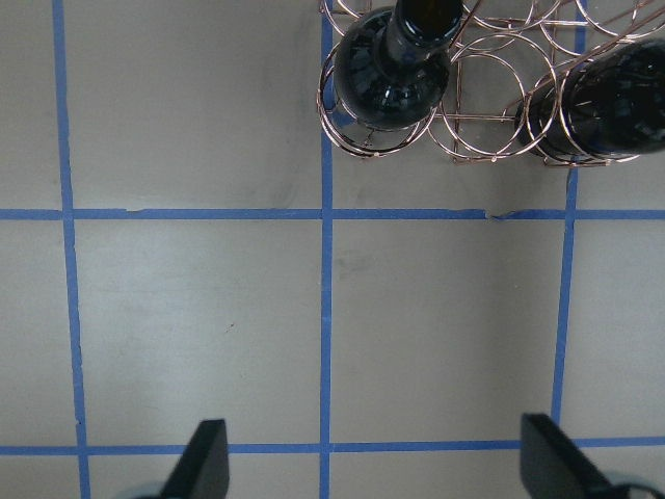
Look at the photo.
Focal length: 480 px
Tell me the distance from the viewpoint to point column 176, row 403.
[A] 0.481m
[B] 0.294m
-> [A] 0.481m
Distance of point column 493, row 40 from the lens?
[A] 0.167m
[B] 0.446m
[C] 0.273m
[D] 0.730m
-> [B] 0.446m
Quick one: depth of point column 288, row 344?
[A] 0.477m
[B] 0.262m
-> [A] 0.477m
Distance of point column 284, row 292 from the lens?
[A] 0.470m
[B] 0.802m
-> [A] 0.470m
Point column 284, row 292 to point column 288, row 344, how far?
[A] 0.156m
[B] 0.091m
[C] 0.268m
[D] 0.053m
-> [D] 0.053m
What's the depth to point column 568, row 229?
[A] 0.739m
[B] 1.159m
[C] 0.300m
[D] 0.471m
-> [D] 0.471m
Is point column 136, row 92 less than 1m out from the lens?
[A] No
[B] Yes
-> [B] Yes
